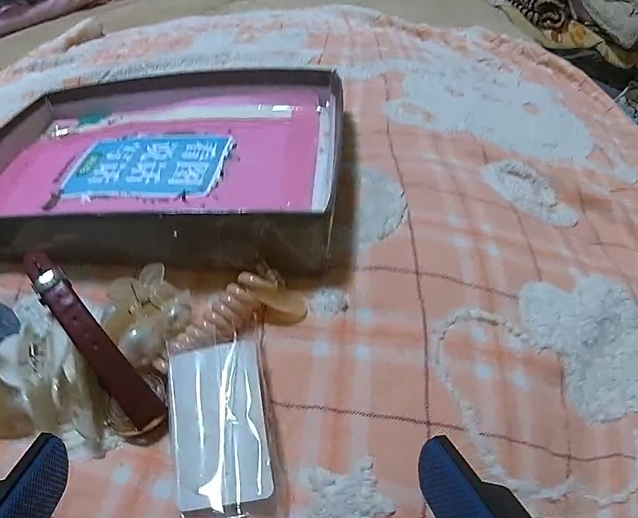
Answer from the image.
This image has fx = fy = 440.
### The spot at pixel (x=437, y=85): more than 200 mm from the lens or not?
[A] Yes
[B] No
A

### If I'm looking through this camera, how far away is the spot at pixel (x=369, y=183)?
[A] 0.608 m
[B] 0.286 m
B

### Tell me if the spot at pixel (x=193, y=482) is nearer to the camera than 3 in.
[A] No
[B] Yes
A

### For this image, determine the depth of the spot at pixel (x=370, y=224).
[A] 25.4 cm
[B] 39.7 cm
A

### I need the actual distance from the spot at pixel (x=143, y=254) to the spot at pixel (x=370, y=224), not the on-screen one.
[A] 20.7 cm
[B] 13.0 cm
B

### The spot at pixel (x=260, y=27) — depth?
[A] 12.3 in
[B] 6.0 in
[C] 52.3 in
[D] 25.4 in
D

